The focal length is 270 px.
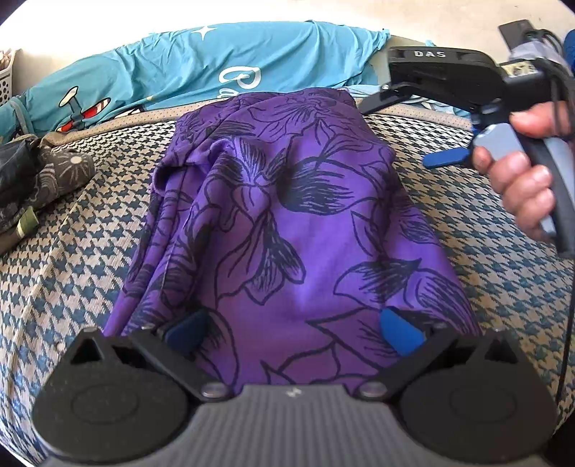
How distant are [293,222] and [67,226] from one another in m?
0.23

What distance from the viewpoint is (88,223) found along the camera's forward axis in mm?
214

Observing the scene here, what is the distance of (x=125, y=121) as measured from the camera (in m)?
0.38

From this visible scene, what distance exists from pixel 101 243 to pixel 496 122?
13.82 inches

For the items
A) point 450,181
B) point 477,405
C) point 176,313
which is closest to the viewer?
point 477,405

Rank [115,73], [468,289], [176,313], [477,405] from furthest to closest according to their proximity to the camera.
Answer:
1. [115,73]
2. [468,289]
3. [176,313]
4. [477,405]

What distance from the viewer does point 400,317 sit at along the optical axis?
11.3cm

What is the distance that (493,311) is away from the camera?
0.15 m

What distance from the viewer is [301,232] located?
17.5 cm

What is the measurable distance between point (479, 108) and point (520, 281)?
153 mm

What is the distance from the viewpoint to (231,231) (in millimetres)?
165

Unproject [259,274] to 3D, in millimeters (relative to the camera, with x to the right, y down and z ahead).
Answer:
(-20, 16, 154)

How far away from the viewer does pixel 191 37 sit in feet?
1.16

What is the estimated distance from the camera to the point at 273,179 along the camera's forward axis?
19.5 cm

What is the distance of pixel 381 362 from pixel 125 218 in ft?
0.80

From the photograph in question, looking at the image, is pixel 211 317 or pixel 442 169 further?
pixel 442 169

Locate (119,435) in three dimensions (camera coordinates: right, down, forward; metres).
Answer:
(-0.038, 0.041, 0.037)

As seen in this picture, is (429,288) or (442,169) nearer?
(429,288)

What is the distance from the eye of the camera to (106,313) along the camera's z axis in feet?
0.48

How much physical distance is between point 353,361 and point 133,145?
0.40 meters

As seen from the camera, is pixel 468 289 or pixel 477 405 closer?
pixel 477 405

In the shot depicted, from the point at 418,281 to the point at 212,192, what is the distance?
144mm

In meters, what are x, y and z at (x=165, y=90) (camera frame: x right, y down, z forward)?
(-0.235, -0.286, 0.386)
